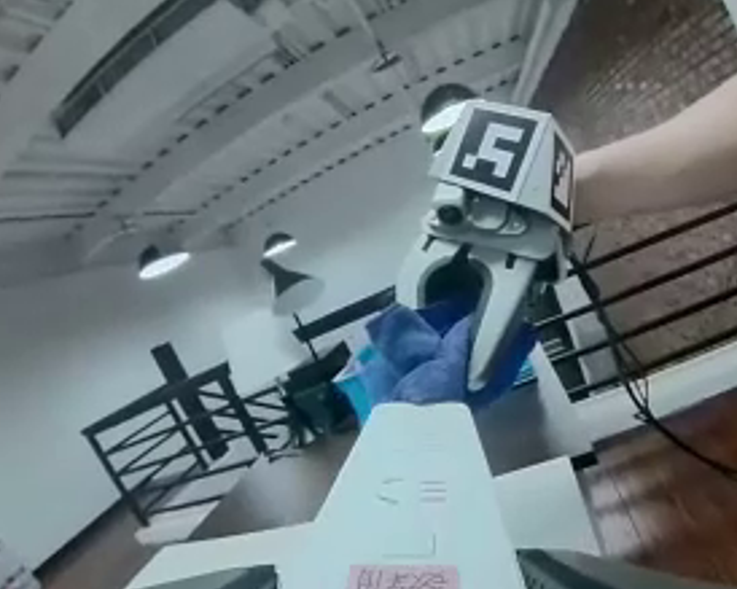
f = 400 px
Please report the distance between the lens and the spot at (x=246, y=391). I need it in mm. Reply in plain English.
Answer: The spot at (x=246, y=391) appears at a camera distance of 952mm.
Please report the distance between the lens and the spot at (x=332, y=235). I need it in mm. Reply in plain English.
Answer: The spot at (x=332, y=235) appears at a camera distance of 5104mm.
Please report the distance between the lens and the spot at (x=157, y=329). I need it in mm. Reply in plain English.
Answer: The spot at (x=157, y=329) appears at a camera distance of 4470mm.
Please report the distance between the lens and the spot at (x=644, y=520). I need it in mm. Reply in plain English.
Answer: The spot at (x=644, y=520) appears at a camera distance of 1002mm.
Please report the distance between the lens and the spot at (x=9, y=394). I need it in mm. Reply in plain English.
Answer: The spot at (x=9, y=394) appears at a camera distance of 2879mm.
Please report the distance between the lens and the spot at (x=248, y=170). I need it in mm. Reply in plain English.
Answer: The spot at (x=248, y=170) appears at a camera distance of 4741mm.
